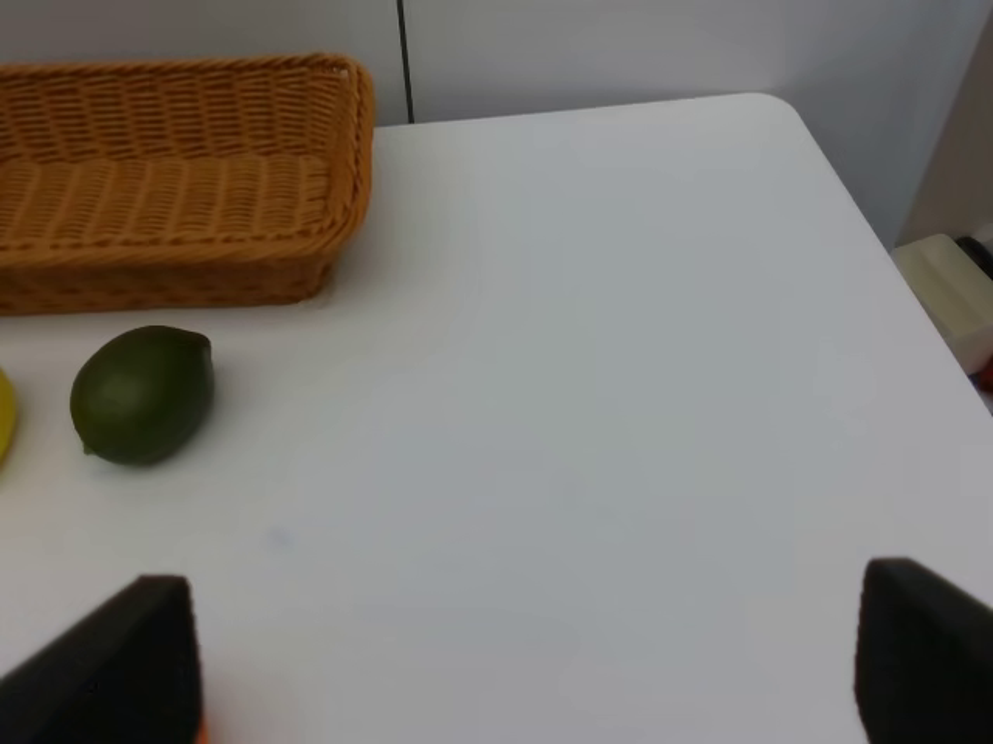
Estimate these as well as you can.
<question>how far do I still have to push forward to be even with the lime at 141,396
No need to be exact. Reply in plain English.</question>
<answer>To be level with the lime at 141,396, the gripper must still advance 0.31 meters.</answer>
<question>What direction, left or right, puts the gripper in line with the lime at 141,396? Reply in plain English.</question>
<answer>To bring the tool in line with the lime at 141,396, nudge it left.</answer>
